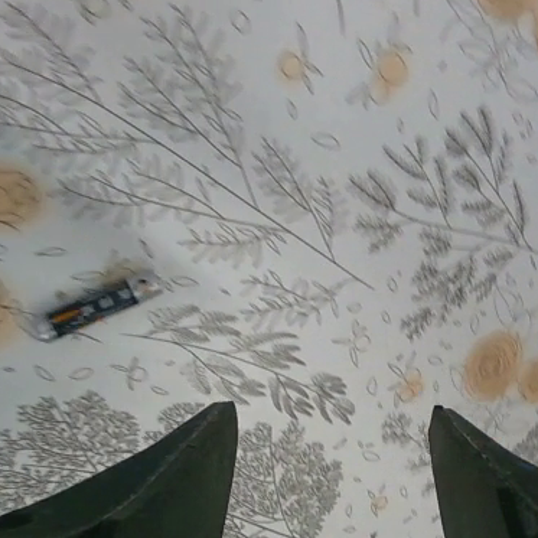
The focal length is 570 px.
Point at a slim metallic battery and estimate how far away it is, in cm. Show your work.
Location: (142, 286)
Opposite edges: (36, 333), (157, 279)
Size in the image = sqrt((157 - 36)**2 + (333 - 279)**2) = 133 px
Actual size ~ 4.5 cm
Distance = focal length * actual size / size in the image = 570 * 4.5 / 133 = 19.3 cm
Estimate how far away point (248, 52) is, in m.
0.193
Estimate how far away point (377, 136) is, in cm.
22.6
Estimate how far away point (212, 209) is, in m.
0.206
